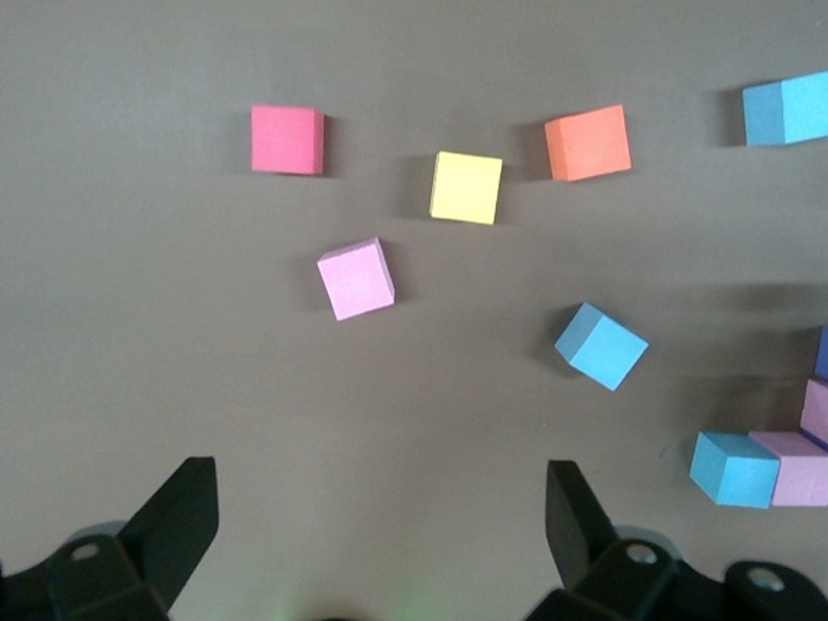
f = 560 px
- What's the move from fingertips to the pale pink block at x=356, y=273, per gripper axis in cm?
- left by 5.0 centimeters, up by 3.5 centimeters, forward by 39.3 centimeters
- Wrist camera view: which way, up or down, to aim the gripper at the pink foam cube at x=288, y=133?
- up
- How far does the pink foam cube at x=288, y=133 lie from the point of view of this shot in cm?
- 52.5 centimeters
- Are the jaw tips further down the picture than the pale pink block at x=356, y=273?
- yes
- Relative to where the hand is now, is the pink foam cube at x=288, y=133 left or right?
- left
